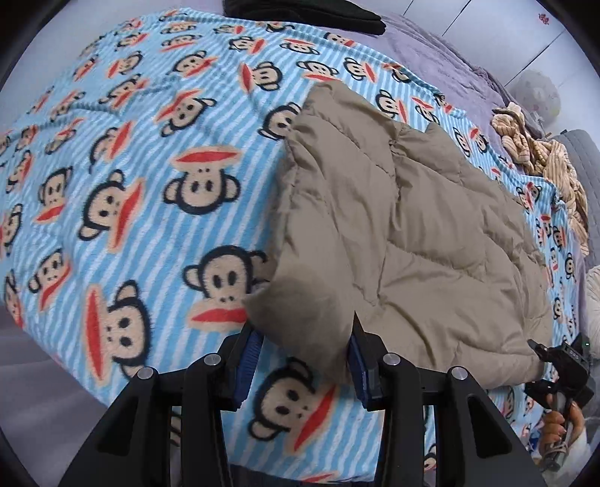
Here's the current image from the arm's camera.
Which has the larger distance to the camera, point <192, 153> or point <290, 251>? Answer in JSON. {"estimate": "point <192, 153>"}
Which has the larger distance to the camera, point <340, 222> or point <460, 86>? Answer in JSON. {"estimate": "point <460, 86>"}
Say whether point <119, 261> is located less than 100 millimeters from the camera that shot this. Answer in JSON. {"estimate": false}
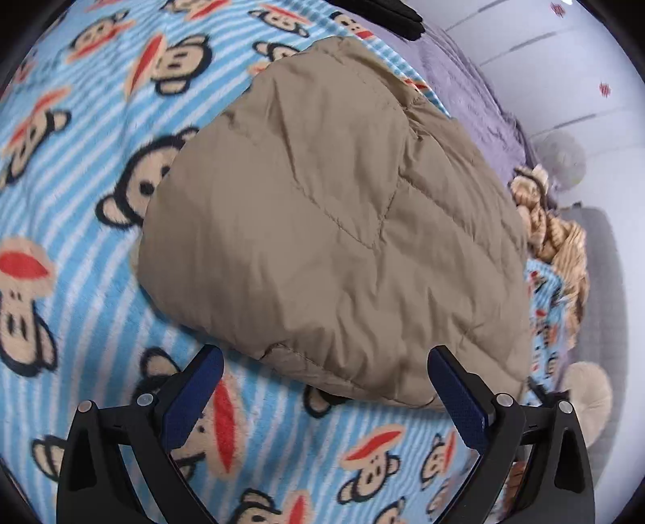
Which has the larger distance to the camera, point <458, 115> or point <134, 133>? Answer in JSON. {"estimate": "point <458, 115>"}
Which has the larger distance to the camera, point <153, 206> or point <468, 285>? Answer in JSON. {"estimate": "point <468, 285>"}
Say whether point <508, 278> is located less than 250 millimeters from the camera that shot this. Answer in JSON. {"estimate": true}
